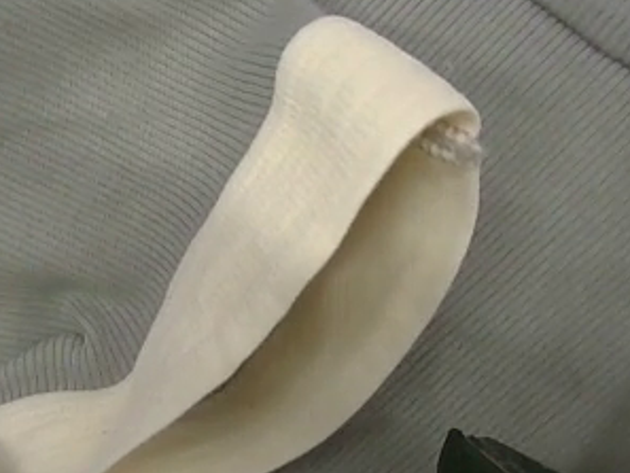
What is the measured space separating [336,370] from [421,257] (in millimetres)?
24

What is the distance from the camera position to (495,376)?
0.523ft

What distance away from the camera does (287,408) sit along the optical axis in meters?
0.147

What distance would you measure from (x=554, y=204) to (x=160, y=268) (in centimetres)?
7.5

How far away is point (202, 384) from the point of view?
0.134m

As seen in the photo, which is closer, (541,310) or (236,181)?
(236,181)

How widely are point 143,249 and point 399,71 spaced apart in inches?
2.38

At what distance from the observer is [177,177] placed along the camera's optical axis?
16.2cm

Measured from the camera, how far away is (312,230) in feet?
0.426

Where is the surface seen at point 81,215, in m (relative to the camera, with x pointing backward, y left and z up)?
(-0.163, 0.046, 0.004)

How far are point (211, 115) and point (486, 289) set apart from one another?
0.062 metres

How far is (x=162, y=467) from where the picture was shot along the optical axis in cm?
14.6

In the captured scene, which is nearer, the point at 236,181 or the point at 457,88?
the point at 236,181

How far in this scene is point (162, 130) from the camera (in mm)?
163

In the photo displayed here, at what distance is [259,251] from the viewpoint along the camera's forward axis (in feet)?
0.441

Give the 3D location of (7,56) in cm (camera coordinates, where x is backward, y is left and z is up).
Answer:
(-15.4, 5.7, 3.4)

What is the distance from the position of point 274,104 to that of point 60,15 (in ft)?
0.157

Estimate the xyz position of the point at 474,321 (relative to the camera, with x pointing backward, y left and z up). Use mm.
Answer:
(-161, -29, -16)

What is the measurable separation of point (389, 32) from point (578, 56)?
3.5cm

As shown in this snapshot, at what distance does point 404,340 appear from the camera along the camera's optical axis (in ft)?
0.470
